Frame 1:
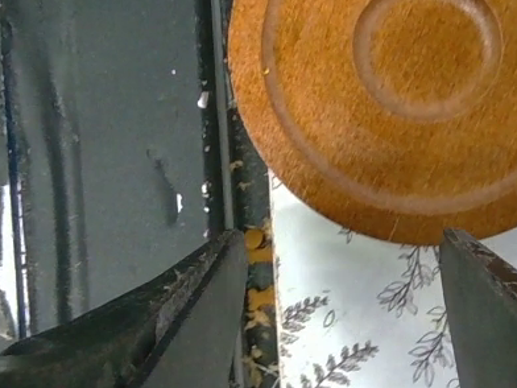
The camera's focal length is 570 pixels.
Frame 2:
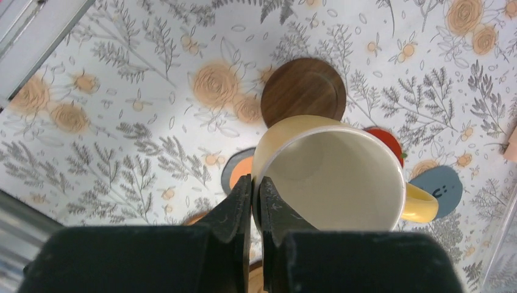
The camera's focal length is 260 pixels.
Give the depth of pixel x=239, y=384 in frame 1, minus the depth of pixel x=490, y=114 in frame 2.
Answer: -14 centimeters.
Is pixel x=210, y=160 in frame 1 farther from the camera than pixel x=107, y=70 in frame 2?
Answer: Nope.
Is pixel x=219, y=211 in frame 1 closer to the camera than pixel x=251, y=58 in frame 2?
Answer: Yep.
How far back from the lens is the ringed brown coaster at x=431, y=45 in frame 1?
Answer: Approximately 15 centimeters.
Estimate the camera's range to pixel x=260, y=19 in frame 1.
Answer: Approximately 16 centimeters.
